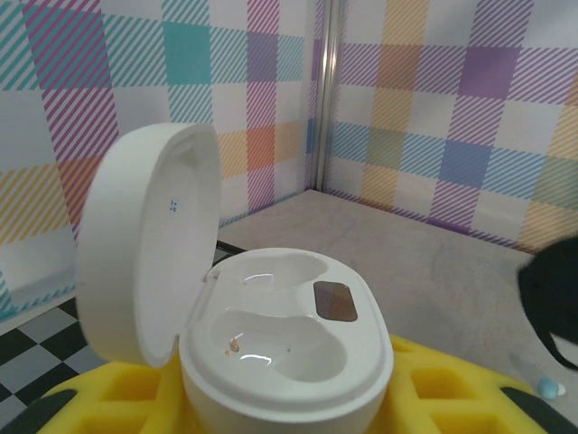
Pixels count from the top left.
Prompt: Check the photo: how much farther is pixel 304,185 than pixel 177,198? Roughly is fine.
Response: Approx. 0.85 meters

Prompt: Check the photo: how much farther is pixel 321,144 than pixel 228,56? Roughly is fine.
Response: Approx. 0.28 meters

Prompt: Check the photo: how much farther is pixel 312,70 than pixel 53,340? Roughly is fine.
Response: Approx. 0.49 meters

Prompt: How far from the camera would you say pixel 237,211 is? Roughly is fine.
Response: Approx. 0.75 meters

